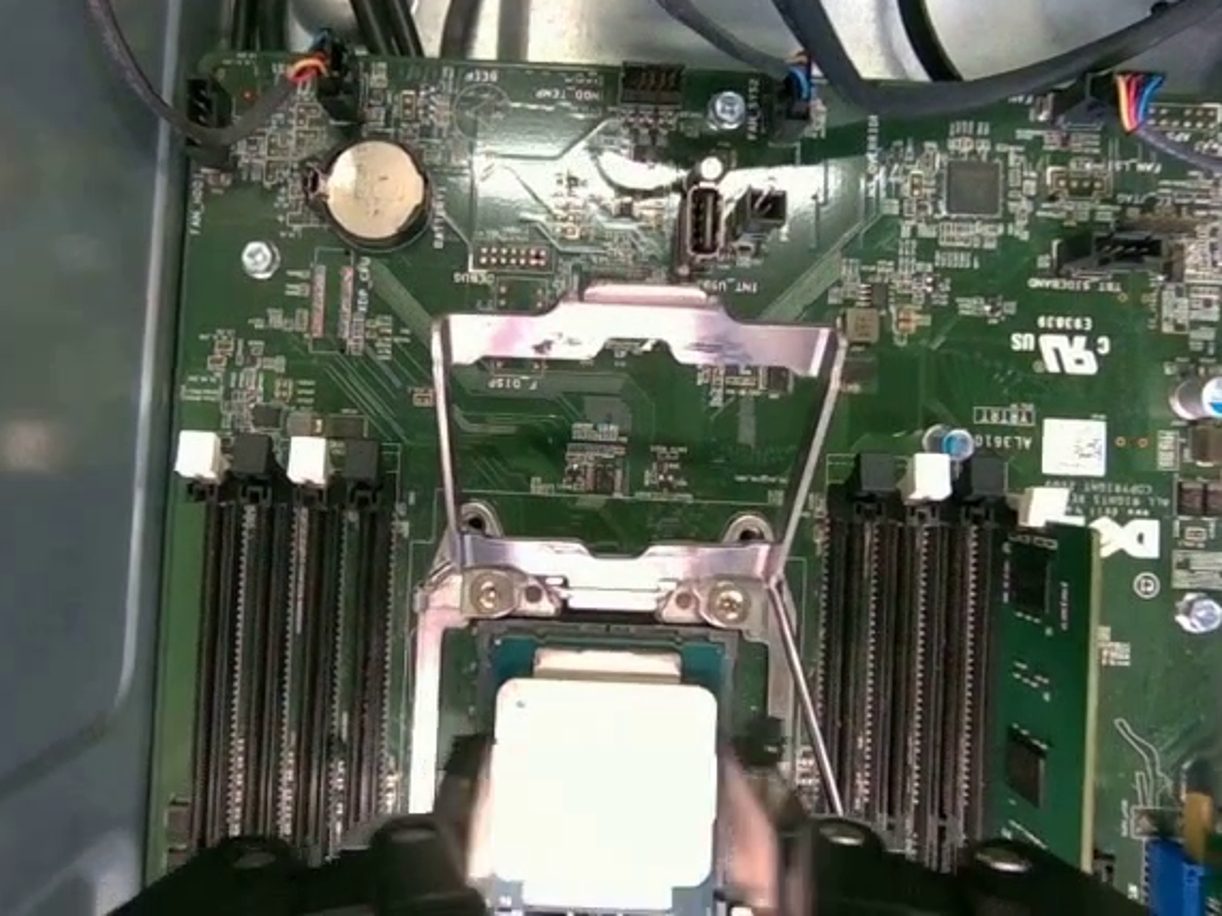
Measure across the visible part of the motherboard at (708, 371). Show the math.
Physical size ≈ 13.3 cm
Edges: (700, 735), (716, 72)
Size in pixels = √((716 − 700)² + (735 − 72)²) = 663 px
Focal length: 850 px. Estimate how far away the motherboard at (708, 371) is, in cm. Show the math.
Distance = focal length × physical size / size in pixels = 850 × 13.3 / 663 = 17.1 cm
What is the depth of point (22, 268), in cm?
12.8
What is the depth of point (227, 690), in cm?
16.9
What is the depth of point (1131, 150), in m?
0.176
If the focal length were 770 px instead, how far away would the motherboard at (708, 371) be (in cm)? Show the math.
Distance = focal length × physical size / size in pixels = 770 × 13.3 / 663 = 15.4 cm
